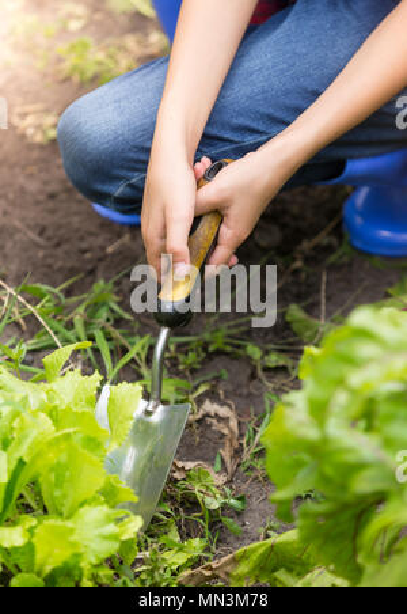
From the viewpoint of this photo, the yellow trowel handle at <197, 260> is eighty-one centimetres away.
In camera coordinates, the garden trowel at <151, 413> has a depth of eighty-two centimetres.
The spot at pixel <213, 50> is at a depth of eighty-eight centimetres.
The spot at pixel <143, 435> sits eighty-one centimetres from the camera.
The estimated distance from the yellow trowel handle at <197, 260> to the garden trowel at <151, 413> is thirteen centimetres.
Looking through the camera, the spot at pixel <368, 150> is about ninety-three centimetres away.
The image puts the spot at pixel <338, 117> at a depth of eighty-three centimetres.
